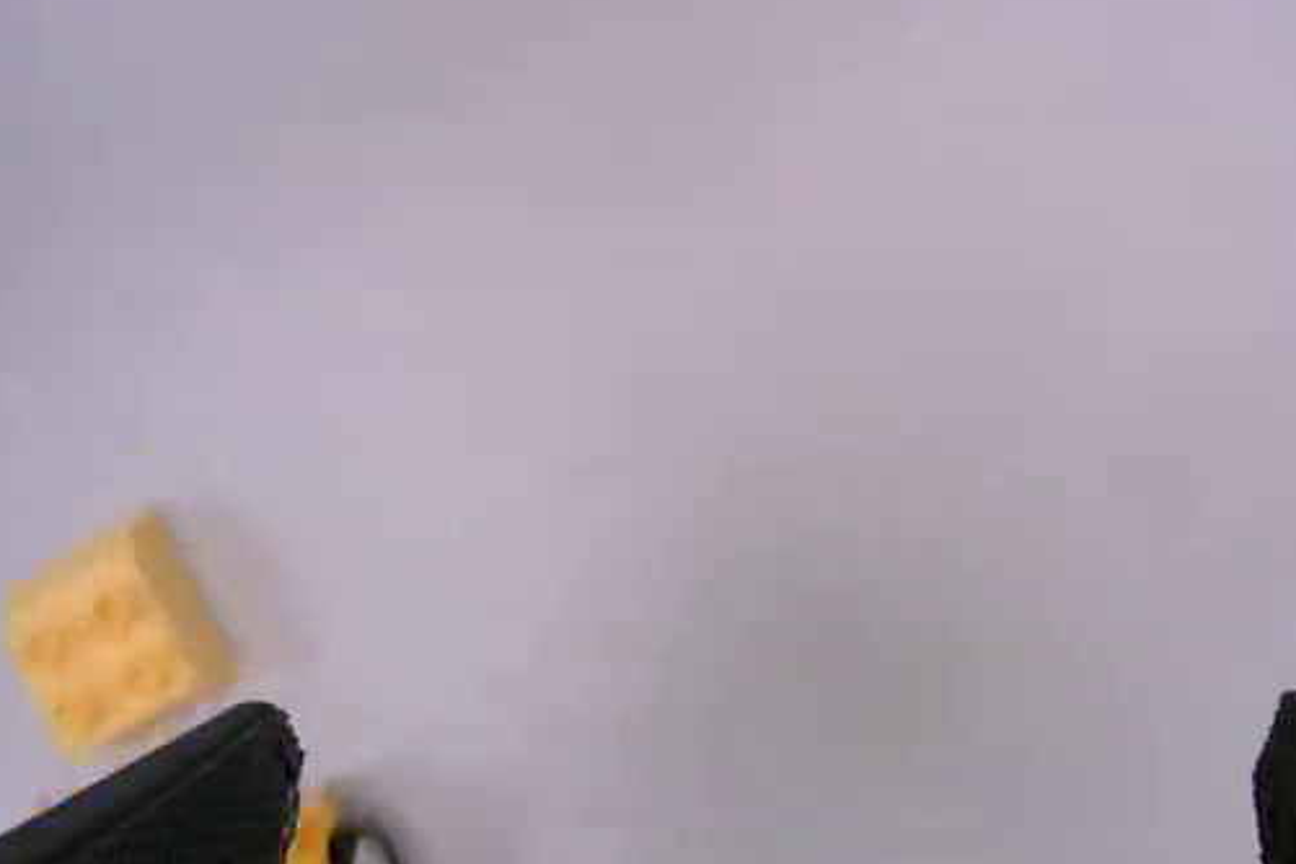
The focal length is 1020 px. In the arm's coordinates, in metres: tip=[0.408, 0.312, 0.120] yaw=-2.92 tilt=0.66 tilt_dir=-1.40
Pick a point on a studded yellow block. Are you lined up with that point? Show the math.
Studded yellow block: at (112, 637)
Where the gripper would land, going straight down: (766, 662)
Gap right in the image ~ -0.149 m
Gap up in the image ~ 0.008 m
Image right, in the arm's axes = (cos(yaw), sin(yaw)) = (cos(-2.92), sin(-2.92)) = (-0.976, -0.220)
Image up, in the arm's axes = (-sin(yaw), cos(yaw)) = (0.220, -0.976)
Move = gap right * image right + gap up * image up = -0.149 * (-0.976, -0.220) + 0.008 * (0.220, -0.976) = (0.147, 0.025) m
New position = tip + move = (0.408, 0.312) + (0.147, 0.025) = (0.555, 0.337) m
Distance to move = sqrt(0.147**2 + 0.025**2) = 0.149 m
Lined up (within 0.02 m)? 0.149 >= 0.02, so no
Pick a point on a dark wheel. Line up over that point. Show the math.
Dark wheel: at (366, 862)
Where the gripper would land, going straight down: (766, 662)
Gap right in the image ~ -0.094 m
Gap up in the image ~ -0.044 m
Image right, in the arm's axes = (cos(yaw), sin(yaw)) = (cos(-2.92), sin(-2.92)) = (-0.976, -0.220)
Image up, in the arm's axes = (-sin(yaw), cos(yaw)) = (0.220, -0.976)
Move = gap right * image right + gap up * image up = -0.094 * (-0.976, -0.220) + (-0.044) * (0.220, -0.976) = (0.082, 0.064) m
New position = tip + move = (0.408, 0.312) + (0.082, 0.064) = (0.490, 0.376) m
Distance to move = sqrt(0.082**2 + 0.064**2) = 0.104 m
Lined up to begin with (within 0.02 m)? 0.104 >= 0.02, so no
